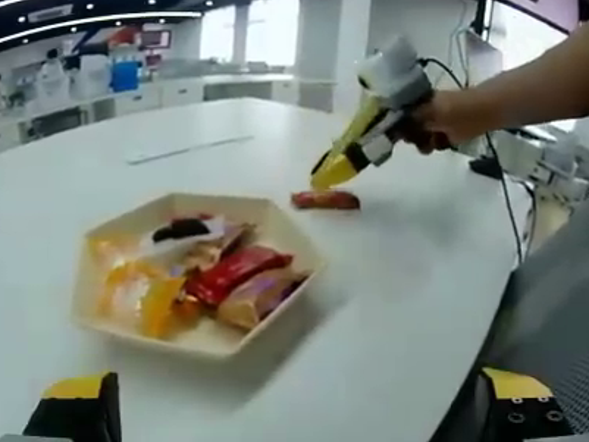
Which of point <445, 191> and point <412, 87> is at the greater distance from the camera?

Point <445, 191>.

does point <298, 300> sit further than 0.1 metres away from the lens

Yes.

What depth does the camera see point <337, 179> at? (in m) Round it.

About 0.36 metres.

What's the depth to point <413, 353>? (in m) Round it.

About 0.20 metres.

